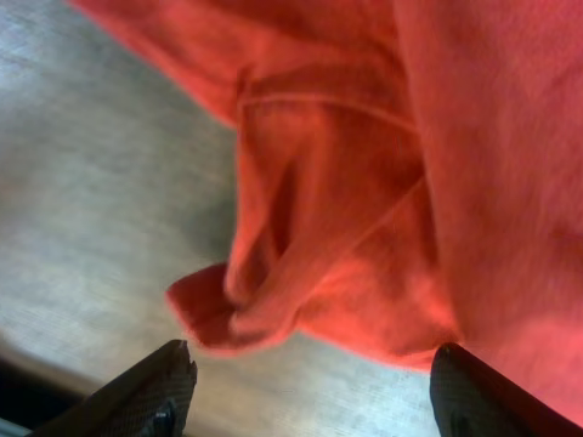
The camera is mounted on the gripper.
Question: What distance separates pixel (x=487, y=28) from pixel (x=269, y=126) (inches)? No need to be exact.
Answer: About 2 in, straight-line.

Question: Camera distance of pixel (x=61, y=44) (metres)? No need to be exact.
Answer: It's roughly 0.11 m from the lens.

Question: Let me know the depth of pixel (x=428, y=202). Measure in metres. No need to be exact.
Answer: That's 0.10 m.

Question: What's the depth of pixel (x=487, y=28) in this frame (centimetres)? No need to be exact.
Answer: Estimated at 8 cm.

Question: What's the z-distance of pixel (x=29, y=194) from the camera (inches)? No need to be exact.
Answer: 6 in from the camera.

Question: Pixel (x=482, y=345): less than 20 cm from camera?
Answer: Yes.

